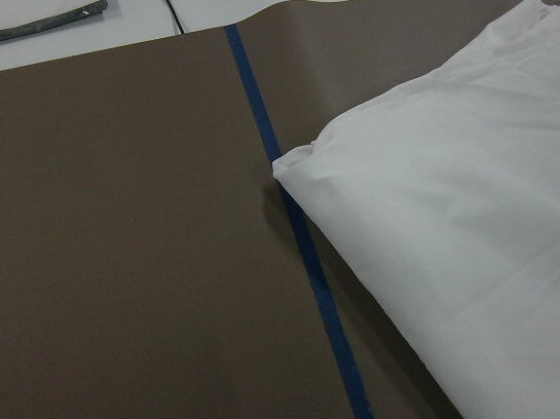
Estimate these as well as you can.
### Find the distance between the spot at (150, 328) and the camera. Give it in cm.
27.9 cm

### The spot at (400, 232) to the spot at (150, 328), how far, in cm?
15.7 cm

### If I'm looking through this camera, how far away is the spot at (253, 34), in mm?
388 mm

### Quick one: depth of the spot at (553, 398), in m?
0.255 m

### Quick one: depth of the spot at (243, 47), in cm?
38.1 cm

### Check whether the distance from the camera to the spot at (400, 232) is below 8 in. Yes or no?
no

